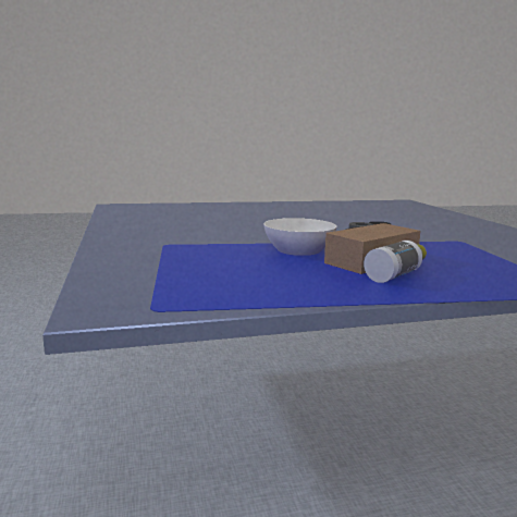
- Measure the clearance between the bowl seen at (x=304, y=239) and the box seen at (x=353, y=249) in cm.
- 2.9 centimetres
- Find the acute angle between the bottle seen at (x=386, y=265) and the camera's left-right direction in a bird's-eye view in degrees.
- 45 degrees
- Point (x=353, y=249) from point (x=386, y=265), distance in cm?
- 8.2 centimetres
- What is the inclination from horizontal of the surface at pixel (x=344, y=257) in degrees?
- 90 degrees
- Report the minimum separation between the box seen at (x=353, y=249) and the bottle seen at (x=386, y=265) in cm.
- 0.7 centimetres
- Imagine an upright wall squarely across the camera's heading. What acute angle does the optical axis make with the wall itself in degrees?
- 75 degrees
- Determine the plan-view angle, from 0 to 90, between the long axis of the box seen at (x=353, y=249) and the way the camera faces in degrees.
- 51 degrees
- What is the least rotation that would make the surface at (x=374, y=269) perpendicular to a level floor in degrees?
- 0 degrees
